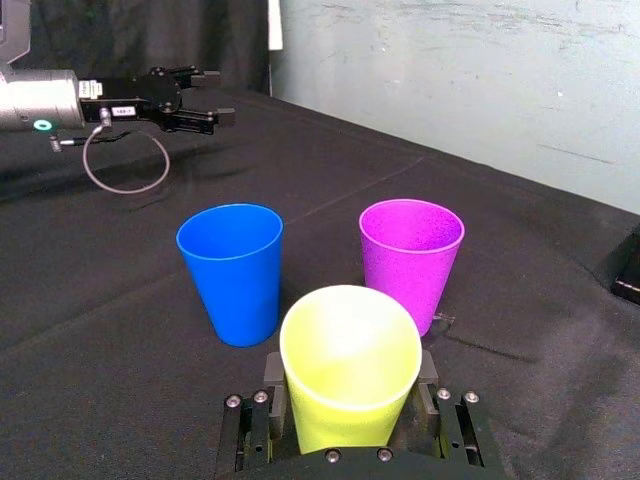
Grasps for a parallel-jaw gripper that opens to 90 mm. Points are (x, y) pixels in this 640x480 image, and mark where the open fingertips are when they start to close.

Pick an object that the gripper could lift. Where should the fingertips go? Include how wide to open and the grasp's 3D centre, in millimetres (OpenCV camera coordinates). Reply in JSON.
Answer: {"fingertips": [[169, 279], [301, 256]], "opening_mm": 85, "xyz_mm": [-56, 14, 256]}

